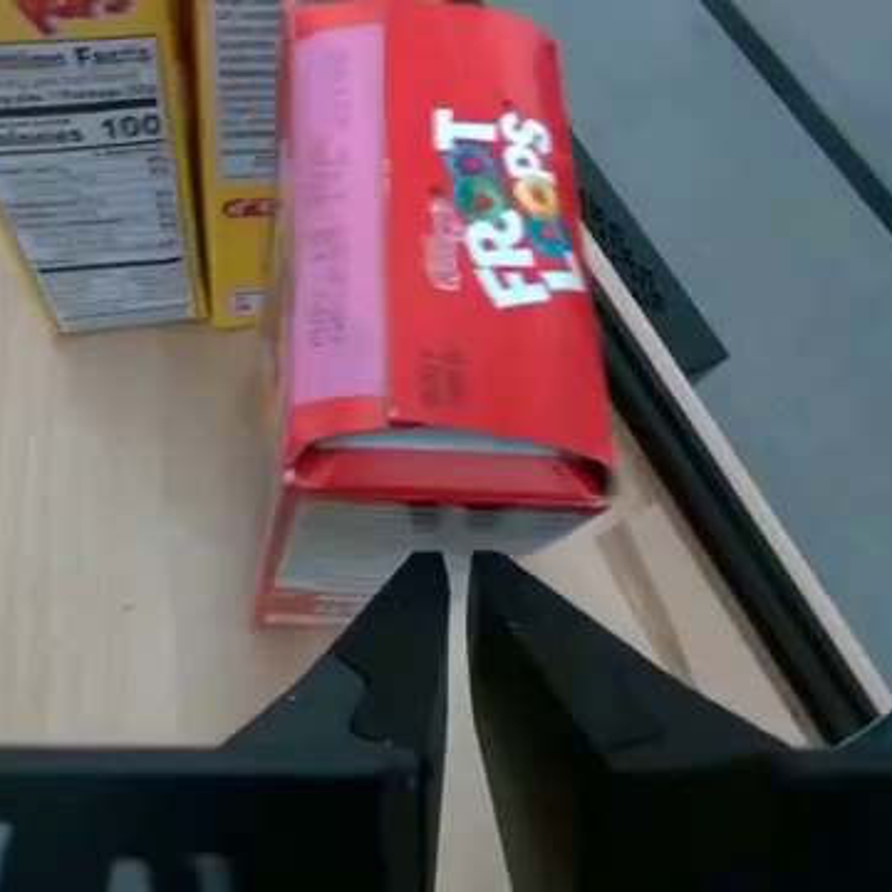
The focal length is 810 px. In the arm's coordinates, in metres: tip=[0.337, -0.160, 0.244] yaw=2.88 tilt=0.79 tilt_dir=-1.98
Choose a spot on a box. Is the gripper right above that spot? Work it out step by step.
Box: at (53, 73)
Spot straight below the gripper: (370, 685)
Offset right in the image: about -0.067 m
Offset up in the image: about 0.084 m
Image right, in the arm's axes = (cos(yaw), sin(yaw)) = (cos(2.88), sin(2.88)) = (-0.966, 0.259)
Image up, in the arm's axes = (-sin(yaw), cos(yaw)) = (-0.259, -0.966)
Move = offset right * image right + offset up * image up = -0.067 * (-0.966, 0.259) + 0.084 * (-0.259, -0.966) = (0.043, -0.098) m
Target = tip + move = (0.337, -0.160) + (0.043, -0.098) = (0.380, -0.258) m
Distance to move = sqrt(0.043^2 + (-0.098)^2) = 0.107 m
Lined up (within 0.02 m)? 0.107 >= 0.02, so no
